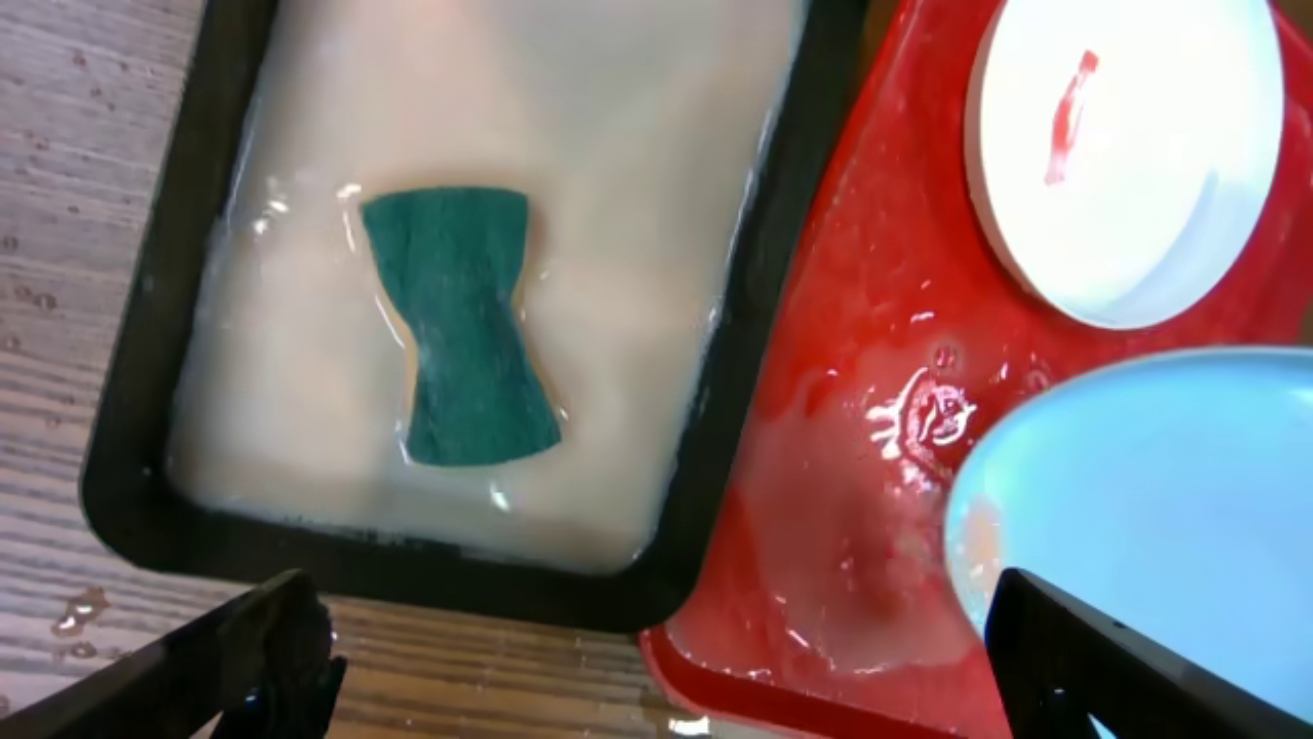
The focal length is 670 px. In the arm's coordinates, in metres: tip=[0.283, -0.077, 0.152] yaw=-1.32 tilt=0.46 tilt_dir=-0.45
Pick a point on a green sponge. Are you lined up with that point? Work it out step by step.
Green sponge: pixel (470, 325)
Where the gripper would land: (522, 417)
Offset right in the picture ≈ -0.017 m
Offset up in the picture ≈ 0.033 m
Picture right, in the arm's axes = (cos(yaw), sin(yaw)) = (cos(-1.32), sin(-1.32)) = (0.248, -0.969)
Picture up, in the arm's axes = (-sin(yaw), cos(yaw)) = (0.969, 0.248)
Move = offset right * picture right + offset up * picture up = -0.017 * (0.248, -0.969) + 0.033 * (0.969, 0.248) = (0.028, 0.025) m
Goal = tip + move = (0.283, -0.077) + (0.028, 0.025) = (0.311, -0.052) m
Distance to move = sqrt(0.028^2 + 0.025^2) = 0.038 m
Lined up (within 0.02 m)? 0.038 >= 0.02, so no
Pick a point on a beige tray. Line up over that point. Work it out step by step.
Beige tray: pixel (142, 419)
Where the gripper would land: (522, 417)
Offset right in the picture ≈ -0.117 m
Offset up in the picture ≈ 0.004 m
Picture right, in the arm's axes = (cos(yaw), sin(yaw)) = (cos(-1.32), sin(-1.32)) = (0.248, -0.969)
Picture up, in the arm's axes = (-sin(yaw), cos(yaw)) = (0.969, 0.248)
Move = offset right * picture right + offset up * picture up = -0.117 * (0.248, -0.969) + 0.004 * (0.969, 0.248) = (-0.025, 0.114) m
Goal = tip + move = (0.283, -0.077) + (-0.025, 0.114) = (0.258, 0.037) m
Distance to move = sqrt((-0.025)^2 + 0.114^2) = 0.117 m
Lined up to begin with (within 0.02 m)? 0.117 >= 0.02, so no
